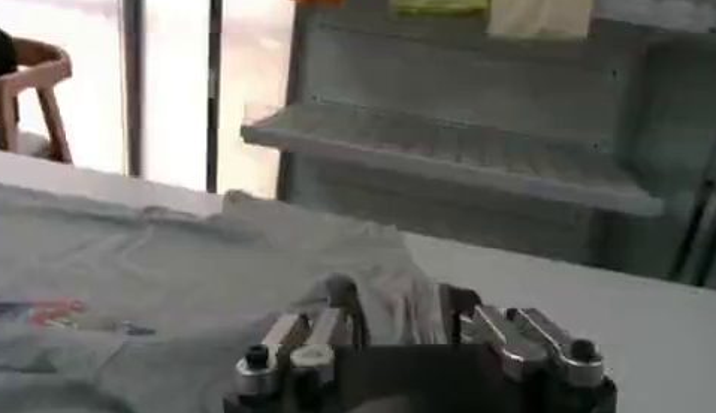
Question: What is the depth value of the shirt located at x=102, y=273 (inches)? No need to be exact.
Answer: The camera is 15 inches from the shirt located at x=102, y=273.

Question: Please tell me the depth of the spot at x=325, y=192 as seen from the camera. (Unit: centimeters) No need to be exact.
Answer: 149 centimeters, roughly.

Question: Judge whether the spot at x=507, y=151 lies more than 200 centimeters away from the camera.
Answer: no

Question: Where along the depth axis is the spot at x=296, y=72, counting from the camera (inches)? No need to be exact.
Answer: Around 56 inches.

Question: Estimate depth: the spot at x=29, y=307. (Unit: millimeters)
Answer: 334 millimeters.

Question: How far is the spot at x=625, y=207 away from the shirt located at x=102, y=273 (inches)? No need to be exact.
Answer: About 37 inches apart.

